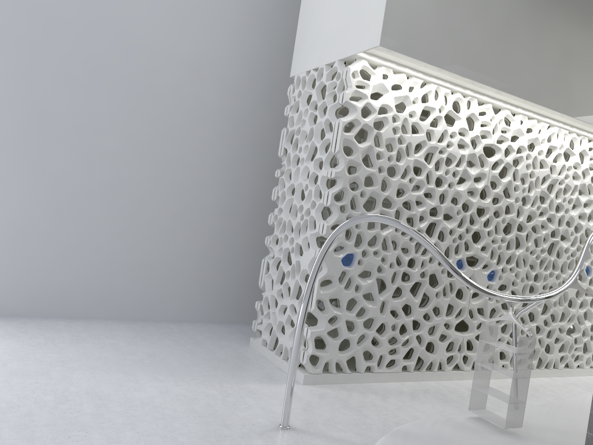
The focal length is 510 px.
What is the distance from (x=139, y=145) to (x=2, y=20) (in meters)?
1.85

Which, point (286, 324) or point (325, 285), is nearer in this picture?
point (325, 285)

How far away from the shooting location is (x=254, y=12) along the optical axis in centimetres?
667

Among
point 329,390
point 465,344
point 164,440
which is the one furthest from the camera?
point 465,344

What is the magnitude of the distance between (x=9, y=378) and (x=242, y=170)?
3727 mm

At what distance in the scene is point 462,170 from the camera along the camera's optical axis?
5.56 m

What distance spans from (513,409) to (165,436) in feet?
8.41

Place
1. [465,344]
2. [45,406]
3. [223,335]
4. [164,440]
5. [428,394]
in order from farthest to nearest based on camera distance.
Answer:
[223,335] > [465,344] > [428,394] > [45,406] > [164,440]

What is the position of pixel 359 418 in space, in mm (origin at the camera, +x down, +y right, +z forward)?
(1597, 517, 4184)

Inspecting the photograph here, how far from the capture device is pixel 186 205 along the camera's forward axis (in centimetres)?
645

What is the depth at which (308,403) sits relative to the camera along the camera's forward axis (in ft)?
14.3

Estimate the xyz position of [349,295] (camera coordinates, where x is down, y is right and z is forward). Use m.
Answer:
(0.70, 0.51, 4.98)

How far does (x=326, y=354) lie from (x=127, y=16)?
14.4ft

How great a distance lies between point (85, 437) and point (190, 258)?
3454 mm

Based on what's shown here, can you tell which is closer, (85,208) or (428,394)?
(428,394)

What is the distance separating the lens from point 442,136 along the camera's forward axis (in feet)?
18.1

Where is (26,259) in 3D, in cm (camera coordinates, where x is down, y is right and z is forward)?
(40, -297, 564)

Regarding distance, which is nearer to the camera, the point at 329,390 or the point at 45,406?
the point at 45,406

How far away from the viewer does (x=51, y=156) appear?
5676mm

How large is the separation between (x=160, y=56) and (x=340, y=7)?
7.64 ft

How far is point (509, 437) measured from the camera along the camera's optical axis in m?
3.86

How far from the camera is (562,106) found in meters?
5.64

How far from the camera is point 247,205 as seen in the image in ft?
22.5
